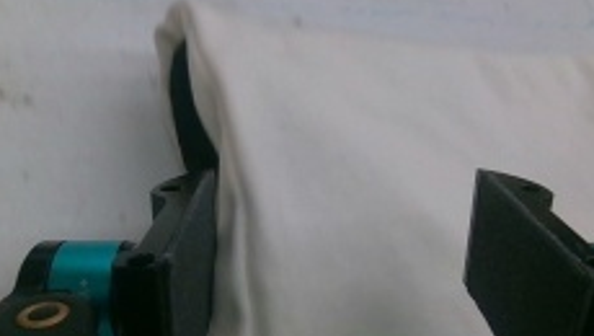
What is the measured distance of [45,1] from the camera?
0.529 feet

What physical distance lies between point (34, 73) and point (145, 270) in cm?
9.4

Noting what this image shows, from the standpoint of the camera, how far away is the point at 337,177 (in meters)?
0.148

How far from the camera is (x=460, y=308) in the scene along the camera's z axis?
0.131 meters

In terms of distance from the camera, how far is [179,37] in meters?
0.169

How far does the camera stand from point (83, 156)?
13.3 centimetres

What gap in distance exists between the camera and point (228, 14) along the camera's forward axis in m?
0.182

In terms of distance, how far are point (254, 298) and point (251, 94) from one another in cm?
6.9

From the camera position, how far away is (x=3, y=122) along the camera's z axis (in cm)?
13.1

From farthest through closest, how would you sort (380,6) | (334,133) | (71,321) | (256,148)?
(380,6)
(334,133)
(256,148)
(71,321)

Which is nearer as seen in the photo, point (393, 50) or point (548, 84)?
point (393, 50)

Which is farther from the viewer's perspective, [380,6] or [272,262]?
[380,6]

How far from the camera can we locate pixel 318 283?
115 mm

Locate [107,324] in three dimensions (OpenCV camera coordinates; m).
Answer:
(-0.026, 0.022, 0.075)

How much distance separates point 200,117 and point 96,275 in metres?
0.076

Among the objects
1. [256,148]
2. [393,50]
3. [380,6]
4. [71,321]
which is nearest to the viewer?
[71,321]

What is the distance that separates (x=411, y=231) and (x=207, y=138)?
0.188 ft

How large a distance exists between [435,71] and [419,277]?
98mm

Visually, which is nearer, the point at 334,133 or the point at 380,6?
the point at 334,133

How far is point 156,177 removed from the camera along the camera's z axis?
13.7 cm

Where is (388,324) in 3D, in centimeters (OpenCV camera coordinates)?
(2.1, 3.7, 12.9)

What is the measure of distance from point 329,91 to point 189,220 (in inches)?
3.84

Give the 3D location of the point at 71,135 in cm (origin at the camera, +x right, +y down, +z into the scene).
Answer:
(-5.4, -0.8, 13.5)
